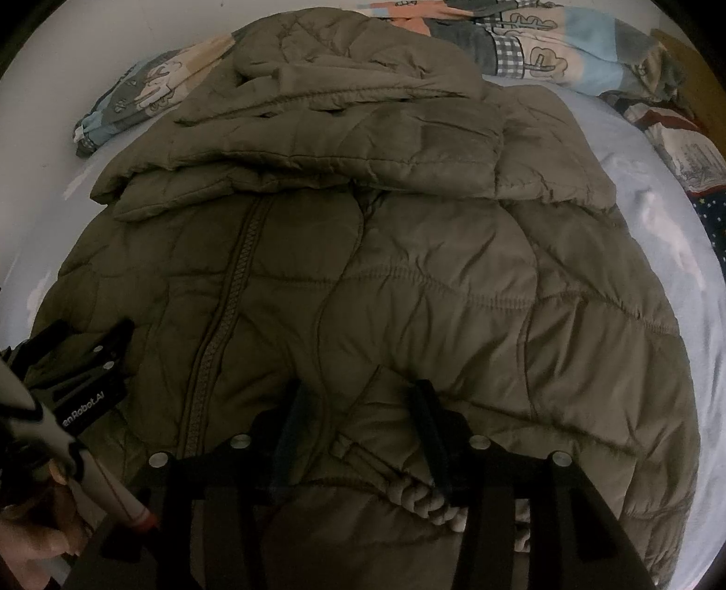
### If I drew a straight line from the zipper at x=223, y=327 to the spot at pixel x=237, y=397, how long would it be? Measure in centimeters.
Around 3.4 cm, point to point.

### If I drew a straight line from the spot at pixel x=156, y=273 to the spot at pixel x=191, y=126, how long would it be? Measure in centimeters.
Around 11.1 cm, point to point.

### If I drew a straight line from the spot at pixel x=449, y=332 to the spot at pixel x=282, y=474, how long would it be? Measure in centimeters.
Around 8.4 cm, point to point.

### If I drew a straight line from the spot at pixel x=401, y=523 to the spot at pixel x=237, y=372, how long would it be? Measure in centimeters.
Around 9.4 cm, point to point.

### Distance of the spot at pixel x=156, y=273 from the lens? Measure in centimeters.
It's roughly 14.6 cm from the lens.

### Hey, which is nearer the camera, the spot at pixel x=401, y=523 or the zipper at x=223, y=327?
The spot at pixel x=401, y=523, I think.

